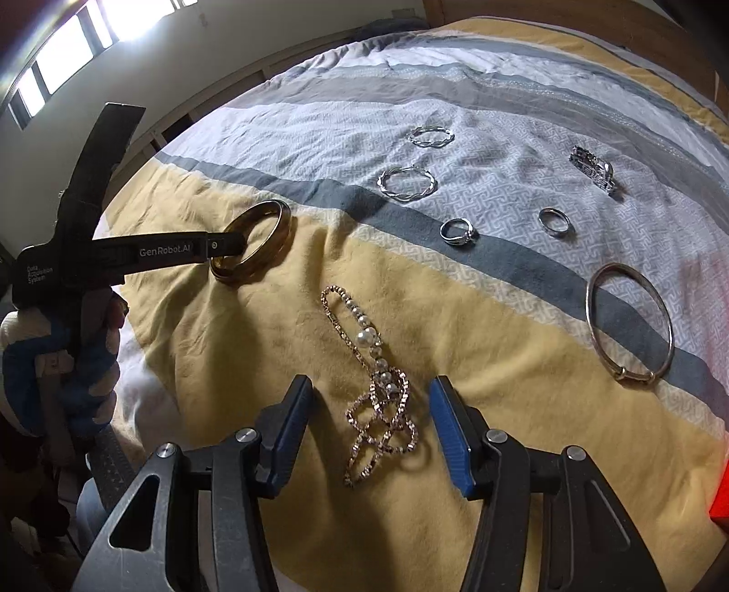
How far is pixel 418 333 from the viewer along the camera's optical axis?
12.3cm

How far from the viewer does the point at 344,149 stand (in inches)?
8.80

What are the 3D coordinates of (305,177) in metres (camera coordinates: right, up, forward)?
(-0.055, 0.112, 0.214)

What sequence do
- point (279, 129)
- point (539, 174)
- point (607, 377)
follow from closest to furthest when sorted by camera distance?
point (607, 377), point (539, 174), point (279, 129)

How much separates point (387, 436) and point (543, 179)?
7.47 inches

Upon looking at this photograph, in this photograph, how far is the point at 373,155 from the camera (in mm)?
207

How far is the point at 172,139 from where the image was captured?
33.47 inches

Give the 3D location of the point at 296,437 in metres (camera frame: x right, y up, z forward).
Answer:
(-0.024, -0.042, 0.083)

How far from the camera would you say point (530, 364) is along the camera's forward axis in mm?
101

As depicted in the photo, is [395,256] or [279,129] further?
[279,129]

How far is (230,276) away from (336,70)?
2.055ft

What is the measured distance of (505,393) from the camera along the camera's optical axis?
0.098 meters

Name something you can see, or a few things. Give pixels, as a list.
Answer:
- silver link bracelet [592, 169]
- silver bangle [590, 300]

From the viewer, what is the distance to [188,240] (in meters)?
0.124

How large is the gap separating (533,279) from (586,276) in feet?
0.108

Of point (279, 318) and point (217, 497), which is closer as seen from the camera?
point (217, 497)

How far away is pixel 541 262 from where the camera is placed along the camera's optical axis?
0.125 metres

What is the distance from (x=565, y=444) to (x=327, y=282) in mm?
139
